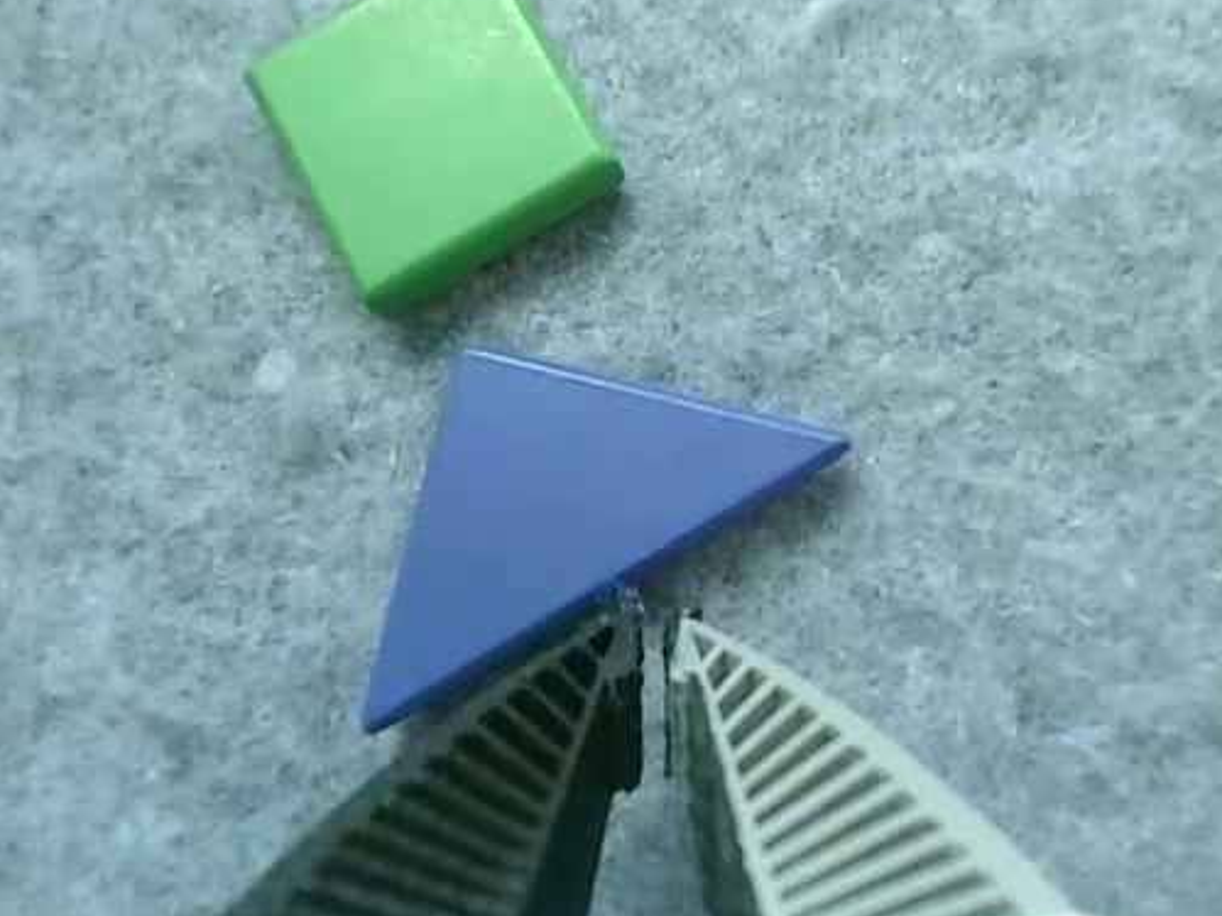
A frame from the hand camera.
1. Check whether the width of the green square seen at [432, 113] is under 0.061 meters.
yep
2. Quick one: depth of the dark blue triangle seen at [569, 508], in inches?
5.0 inches, roughly.
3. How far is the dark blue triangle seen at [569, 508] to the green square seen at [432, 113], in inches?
That's roughly 2.0 inches.
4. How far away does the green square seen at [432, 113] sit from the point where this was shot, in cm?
Depth: 13.4 centimeters.
